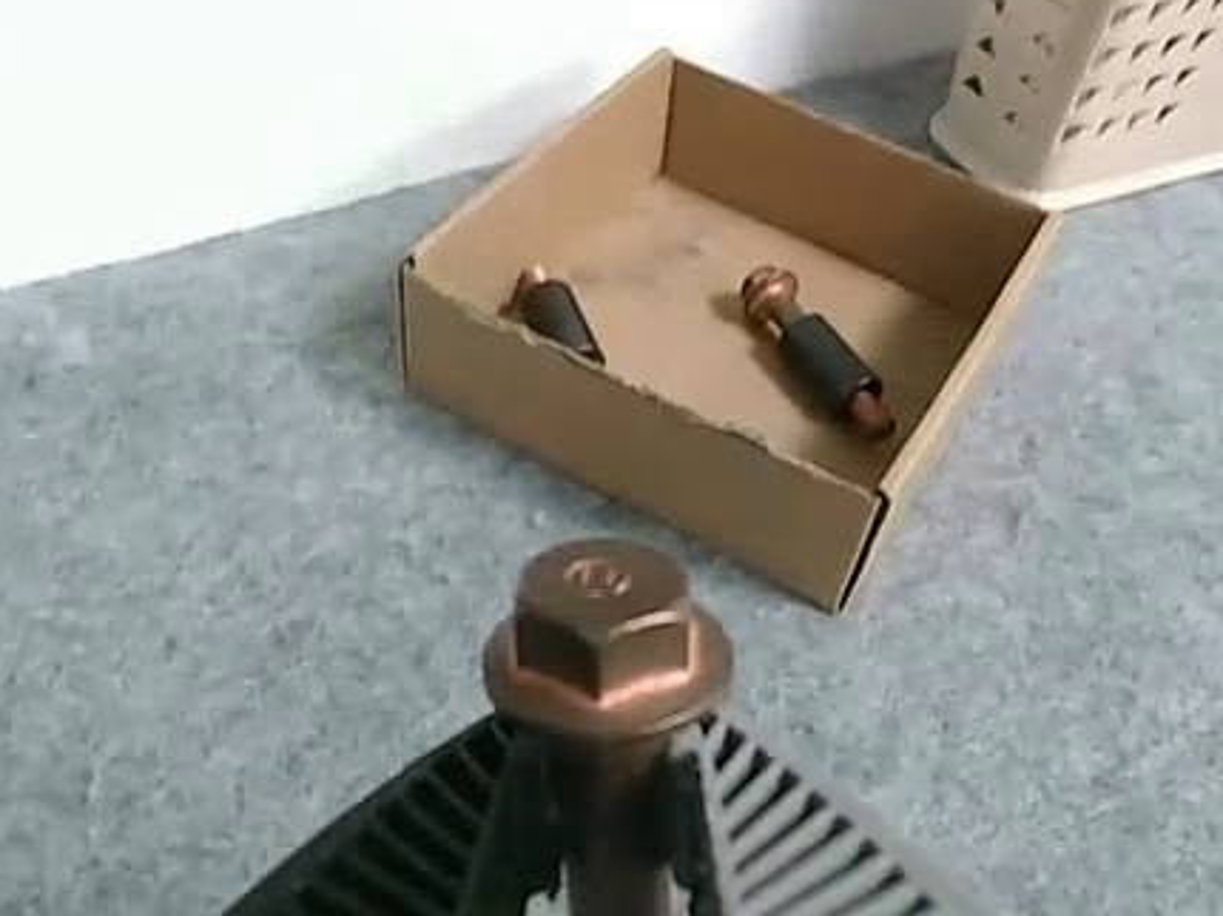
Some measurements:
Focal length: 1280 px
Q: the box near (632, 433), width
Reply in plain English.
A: 15.3 centimetres wide.
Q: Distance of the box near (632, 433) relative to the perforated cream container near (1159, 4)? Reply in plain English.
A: Roughly 26.3 centimetres in a straight line.
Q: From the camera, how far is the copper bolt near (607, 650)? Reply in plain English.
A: 10.8 centimetres, roughly.
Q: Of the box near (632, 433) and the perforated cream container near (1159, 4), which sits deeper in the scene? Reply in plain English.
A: The perforated cream container.
